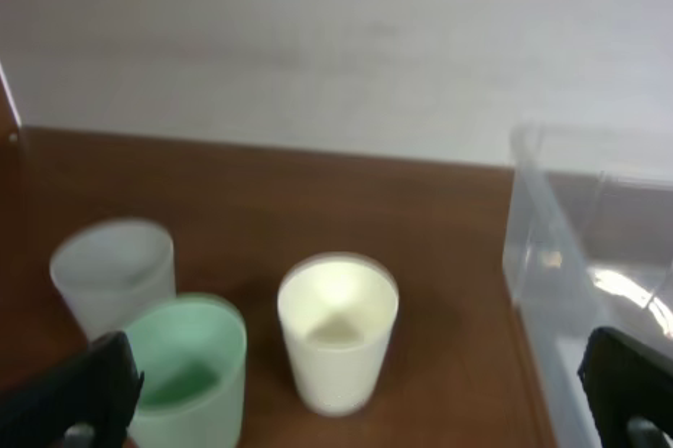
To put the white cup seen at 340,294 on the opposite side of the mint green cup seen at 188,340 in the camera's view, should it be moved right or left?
left
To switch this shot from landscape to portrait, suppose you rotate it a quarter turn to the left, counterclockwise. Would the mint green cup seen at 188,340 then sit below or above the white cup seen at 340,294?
below
